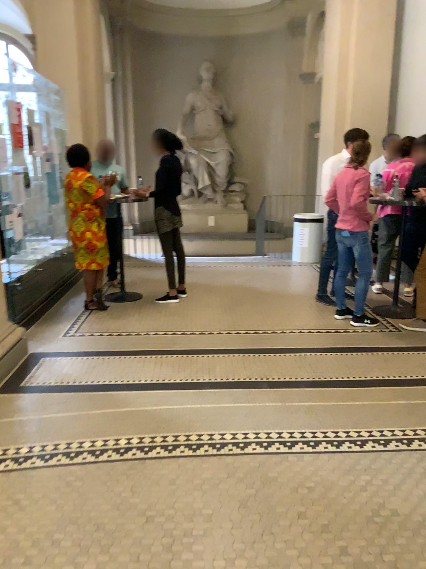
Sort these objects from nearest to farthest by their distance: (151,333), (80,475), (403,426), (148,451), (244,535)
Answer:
(244,535), (80,475), (148,451), (403,426), (151,333)

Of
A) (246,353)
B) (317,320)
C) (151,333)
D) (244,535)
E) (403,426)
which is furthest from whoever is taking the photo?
(317,320)

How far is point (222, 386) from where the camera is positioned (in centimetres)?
312

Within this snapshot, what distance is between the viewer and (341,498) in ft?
6.85

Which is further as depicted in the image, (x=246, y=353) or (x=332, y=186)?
(x=332, y=186)

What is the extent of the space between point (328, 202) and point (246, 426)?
2523 mm

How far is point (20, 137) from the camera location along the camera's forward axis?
4.41 meters

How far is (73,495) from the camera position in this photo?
2.11m

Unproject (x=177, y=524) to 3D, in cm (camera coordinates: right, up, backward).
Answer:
(-15, -99, -193)

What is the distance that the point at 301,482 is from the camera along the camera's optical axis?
219cm

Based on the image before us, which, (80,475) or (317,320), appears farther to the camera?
(317,320)

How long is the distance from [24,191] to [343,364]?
3300 millimetres

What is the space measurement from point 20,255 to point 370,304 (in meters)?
3.51

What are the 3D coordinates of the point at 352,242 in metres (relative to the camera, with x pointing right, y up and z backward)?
(1.27, 0.37, -4.30)

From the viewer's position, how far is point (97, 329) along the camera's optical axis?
426 cm

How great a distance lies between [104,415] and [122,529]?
36.1 inches

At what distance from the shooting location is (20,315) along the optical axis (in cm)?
435

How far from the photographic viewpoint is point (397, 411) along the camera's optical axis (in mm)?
2768

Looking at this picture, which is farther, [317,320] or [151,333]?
[317,320]

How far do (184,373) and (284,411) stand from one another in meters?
0.85

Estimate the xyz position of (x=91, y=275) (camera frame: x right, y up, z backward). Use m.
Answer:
(-1.23, 0.07, -4.71)

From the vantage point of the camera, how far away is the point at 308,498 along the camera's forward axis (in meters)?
2.09

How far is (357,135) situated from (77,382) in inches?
121
